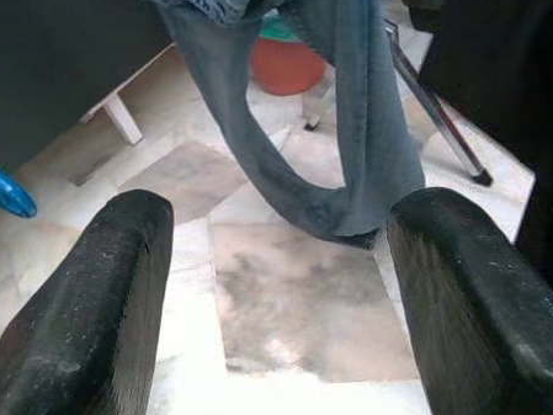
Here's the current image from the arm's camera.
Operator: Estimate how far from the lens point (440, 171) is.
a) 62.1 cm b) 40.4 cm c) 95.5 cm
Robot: c
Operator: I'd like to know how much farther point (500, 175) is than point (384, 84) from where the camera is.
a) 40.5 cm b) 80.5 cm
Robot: a
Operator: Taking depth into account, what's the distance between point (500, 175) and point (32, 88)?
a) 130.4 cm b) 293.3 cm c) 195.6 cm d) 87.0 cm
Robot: d
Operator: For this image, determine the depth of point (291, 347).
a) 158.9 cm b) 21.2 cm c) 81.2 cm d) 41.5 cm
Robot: c
